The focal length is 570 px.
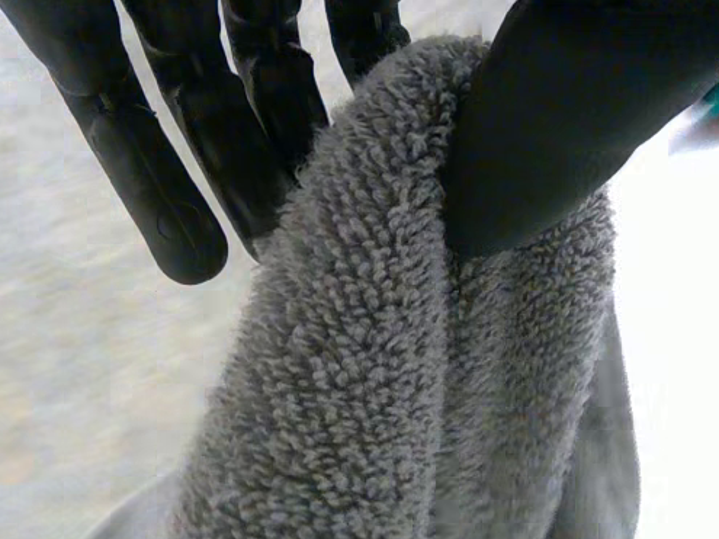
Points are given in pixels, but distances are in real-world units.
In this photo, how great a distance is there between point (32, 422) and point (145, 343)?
5.01 inches

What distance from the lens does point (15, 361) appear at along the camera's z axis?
0.537 meters

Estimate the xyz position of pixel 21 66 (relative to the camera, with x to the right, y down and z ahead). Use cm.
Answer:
(-33.3, -20.0, 54.8)

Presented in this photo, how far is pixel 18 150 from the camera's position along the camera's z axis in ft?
1.786

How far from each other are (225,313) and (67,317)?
160 mm

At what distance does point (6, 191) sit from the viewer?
0.539 metres

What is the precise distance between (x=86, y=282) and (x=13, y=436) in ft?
0.529

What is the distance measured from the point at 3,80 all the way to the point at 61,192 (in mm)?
118

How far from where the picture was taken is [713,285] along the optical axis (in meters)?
0.418

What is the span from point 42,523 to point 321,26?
62.1 centimetres

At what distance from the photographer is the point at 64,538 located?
54.9cm

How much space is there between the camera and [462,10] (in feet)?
2.583

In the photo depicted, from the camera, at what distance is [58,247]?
21.94 inches

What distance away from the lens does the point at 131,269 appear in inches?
23.10

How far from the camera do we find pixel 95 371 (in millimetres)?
568

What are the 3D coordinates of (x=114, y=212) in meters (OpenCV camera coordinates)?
(-0.254, -0.059, 0.581)

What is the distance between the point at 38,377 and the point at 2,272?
107 mm

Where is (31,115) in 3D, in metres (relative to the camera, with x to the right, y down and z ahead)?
(-0.324, -0.152, 0.551)
